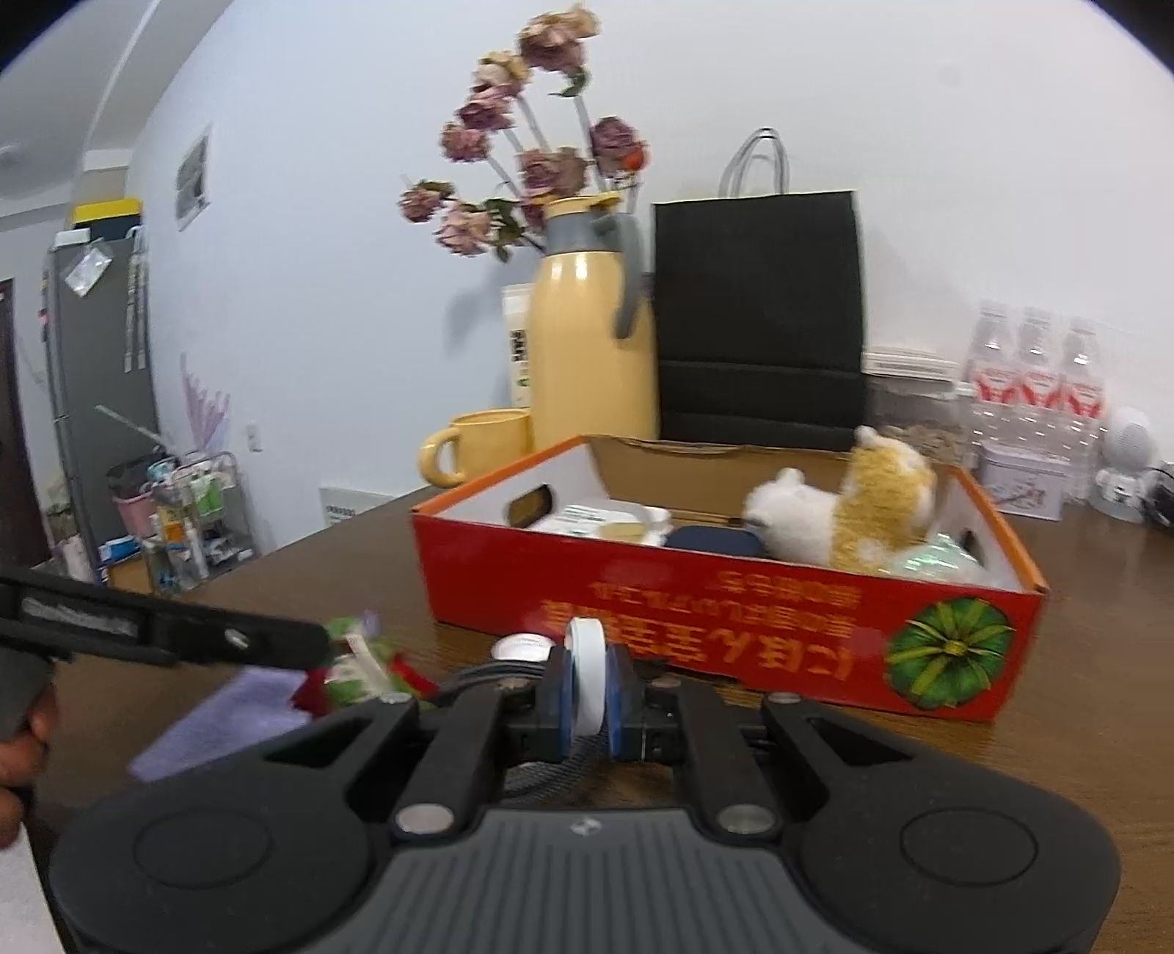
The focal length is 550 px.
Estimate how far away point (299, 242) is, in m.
1.074
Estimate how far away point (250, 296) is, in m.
1.251
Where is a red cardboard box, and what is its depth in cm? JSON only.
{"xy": [890, 643], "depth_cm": 20.5}
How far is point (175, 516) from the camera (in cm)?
147.4
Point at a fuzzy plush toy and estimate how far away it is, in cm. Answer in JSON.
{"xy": [882, 508], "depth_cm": 28.5}
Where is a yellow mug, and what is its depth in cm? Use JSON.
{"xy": [486, 442], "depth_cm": 58.5}
